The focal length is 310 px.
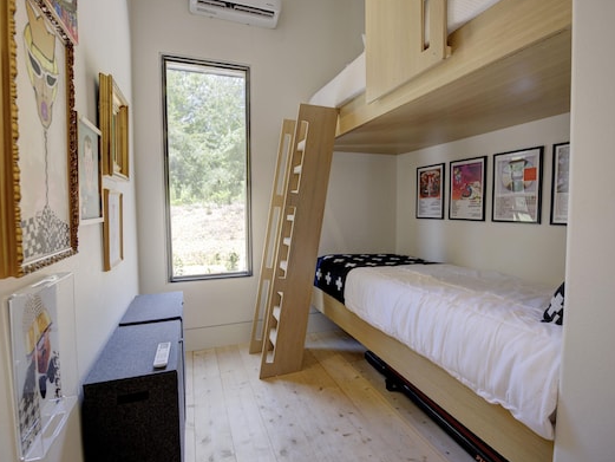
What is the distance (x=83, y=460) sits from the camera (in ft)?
3.65

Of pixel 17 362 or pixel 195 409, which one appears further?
pixel 195 409

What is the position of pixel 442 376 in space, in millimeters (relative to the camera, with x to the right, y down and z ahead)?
(647, 701, 1563)

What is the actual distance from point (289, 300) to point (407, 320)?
0.92m

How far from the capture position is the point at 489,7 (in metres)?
1.16

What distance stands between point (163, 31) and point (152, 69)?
339 millimetres

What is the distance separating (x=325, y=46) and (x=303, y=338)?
2.74 m

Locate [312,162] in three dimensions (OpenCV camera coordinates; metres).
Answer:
(0.03, -0.51, 2.32)

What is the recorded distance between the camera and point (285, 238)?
2457mm

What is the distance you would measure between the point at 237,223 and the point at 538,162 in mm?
2374

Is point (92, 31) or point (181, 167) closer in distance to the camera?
point (92, 31)

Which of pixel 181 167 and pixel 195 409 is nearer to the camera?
pixel 195 409

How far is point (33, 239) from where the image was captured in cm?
77

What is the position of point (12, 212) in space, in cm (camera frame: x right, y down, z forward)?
(-66, -4, 68)

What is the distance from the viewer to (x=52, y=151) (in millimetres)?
891

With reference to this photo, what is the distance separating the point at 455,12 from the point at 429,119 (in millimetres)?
843

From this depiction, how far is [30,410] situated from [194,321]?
6.81ft

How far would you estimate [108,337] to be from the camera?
1514 millimetres

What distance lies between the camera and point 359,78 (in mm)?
2038

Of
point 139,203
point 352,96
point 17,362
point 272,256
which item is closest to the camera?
point 17,362

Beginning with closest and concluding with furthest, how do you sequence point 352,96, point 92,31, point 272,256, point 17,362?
point 17,362, point 92,31, point 352,96, point 272,256

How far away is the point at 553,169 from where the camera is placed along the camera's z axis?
2061 millimetres

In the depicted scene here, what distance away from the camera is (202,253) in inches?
113
